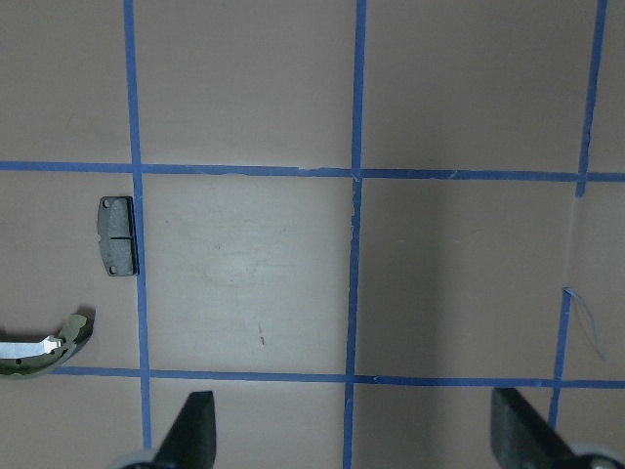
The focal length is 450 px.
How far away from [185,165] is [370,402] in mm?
343

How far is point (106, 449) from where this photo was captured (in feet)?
1.801

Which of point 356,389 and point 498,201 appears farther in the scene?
point 356,389

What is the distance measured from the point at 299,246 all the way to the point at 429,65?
23.5 centimetres

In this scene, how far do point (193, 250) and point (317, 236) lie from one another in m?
0.140

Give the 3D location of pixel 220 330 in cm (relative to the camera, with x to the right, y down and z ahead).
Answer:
(-10.9, 10.9, 52.1)

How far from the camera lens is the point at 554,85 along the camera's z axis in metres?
0.471

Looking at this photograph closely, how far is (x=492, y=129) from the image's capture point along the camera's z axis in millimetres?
479

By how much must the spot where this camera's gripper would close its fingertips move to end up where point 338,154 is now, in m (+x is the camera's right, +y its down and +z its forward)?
(0.013, -0.145, 0.326)

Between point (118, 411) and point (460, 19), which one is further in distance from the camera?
point (118, 411)

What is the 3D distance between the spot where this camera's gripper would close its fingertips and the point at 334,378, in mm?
384

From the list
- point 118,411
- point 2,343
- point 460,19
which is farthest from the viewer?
point 118,411

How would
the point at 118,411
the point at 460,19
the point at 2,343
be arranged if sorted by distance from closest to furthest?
the point at 460,19 < the point at 2,343 < the point at 118,411

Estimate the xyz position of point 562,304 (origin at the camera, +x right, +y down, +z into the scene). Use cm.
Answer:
(27.8, 7.7, 51.0)

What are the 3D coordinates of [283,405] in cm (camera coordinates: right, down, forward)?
(-3.7, 19.9, 53.5)

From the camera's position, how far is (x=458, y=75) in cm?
47.1

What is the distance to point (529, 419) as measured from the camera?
0.122 metres

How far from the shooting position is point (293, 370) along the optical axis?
0.528 meters

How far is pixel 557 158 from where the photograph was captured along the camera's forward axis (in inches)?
19.03

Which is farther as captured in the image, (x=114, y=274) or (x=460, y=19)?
(x=114, y=274)

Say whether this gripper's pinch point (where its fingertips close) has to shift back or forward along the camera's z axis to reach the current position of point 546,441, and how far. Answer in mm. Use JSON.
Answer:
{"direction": "back", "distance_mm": 49}

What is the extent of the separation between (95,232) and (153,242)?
0.066 metres

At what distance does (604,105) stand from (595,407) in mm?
345

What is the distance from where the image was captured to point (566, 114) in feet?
1.560

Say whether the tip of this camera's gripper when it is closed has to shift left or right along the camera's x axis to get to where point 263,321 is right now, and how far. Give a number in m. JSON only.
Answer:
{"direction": "left", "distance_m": 0.072}

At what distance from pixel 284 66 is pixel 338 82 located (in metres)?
0.058

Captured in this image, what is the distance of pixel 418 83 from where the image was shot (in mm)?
473
